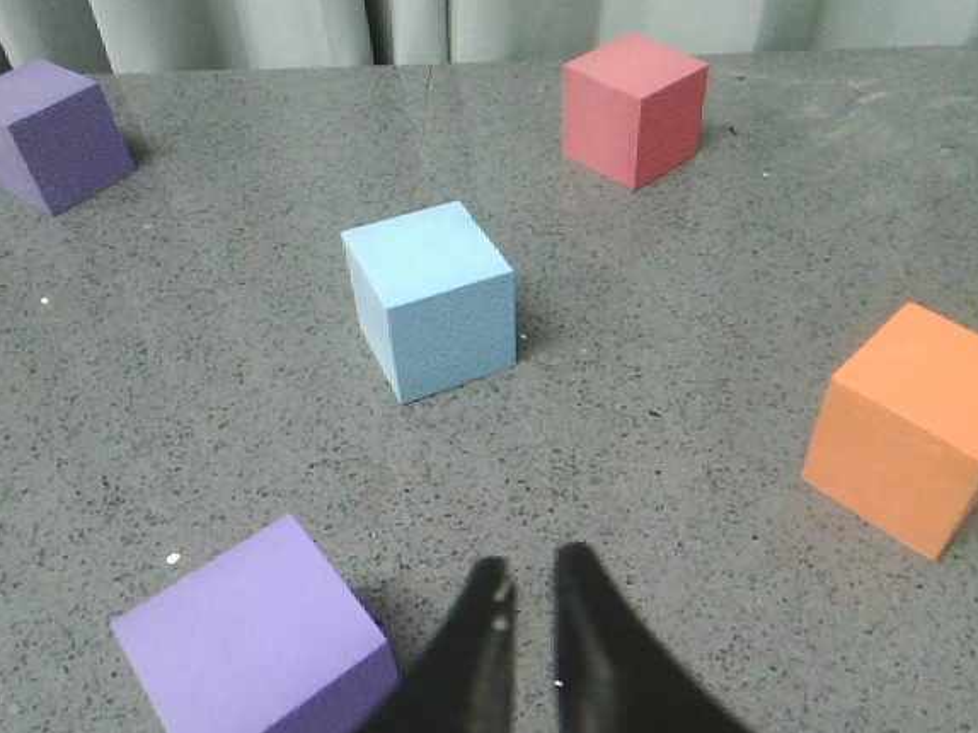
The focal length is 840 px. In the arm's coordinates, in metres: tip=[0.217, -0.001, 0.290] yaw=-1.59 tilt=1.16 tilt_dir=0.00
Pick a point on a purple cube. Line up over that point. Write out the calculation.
Purple cube: at (261, 662)
Where the gripper would land: (548, 616)
Offset right in the image ≈ -0.086 m
Offset up in the image ≈ 0.057 m (measured in the arm's xy plane; from this camera angle, the point appears below the landing spot)
Image right, in the arm's axes = (cos(yaw), sin(yaw)) = (cos(-1.59), sin(-1.59)) = (-0.019, -1.000)
Image up, in the arm's axes = (-sin(yaw), cos(yaw)) = (1.000, -0.019)
Move = offset right * image right + offset up * image up = -0.086 * (-0.019, -1.000) + 0.057 * (1.000, -0.019) = (0.059, 0.085) m
Target = tip + move = (0.217, -0.001) + (0.059, 0.085) = (0.276, 0.084) m
Distance to move = sqrt(0.059^2 + 0.085^2) = 0.103 m
Lined up to begin with (within 0.02 m)? 0.103 >= 0.02, so no
